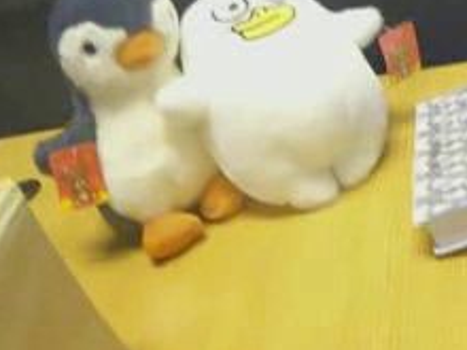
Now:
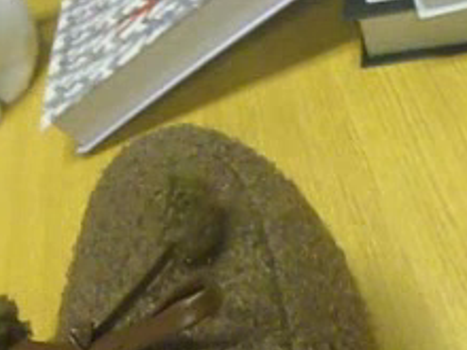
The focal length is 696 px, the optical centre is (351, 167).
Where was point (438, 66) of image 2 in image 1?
out of view
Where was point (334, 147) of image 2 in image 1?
out of view
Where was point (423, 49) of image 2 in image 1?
out of view
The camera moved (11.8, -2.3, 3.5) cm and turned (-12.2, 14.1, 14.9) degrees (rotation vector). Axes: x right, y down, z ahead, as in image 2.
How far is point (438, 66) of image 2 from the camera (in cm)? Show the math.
Same point in image 1: out of view, so can't triangulate
Estimated depth: about 38.1 cm
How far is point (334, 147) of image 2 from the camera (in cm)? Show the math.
Same point in image 1: out of view, so can't triangulate
Estimated depth: about 36.5 cm
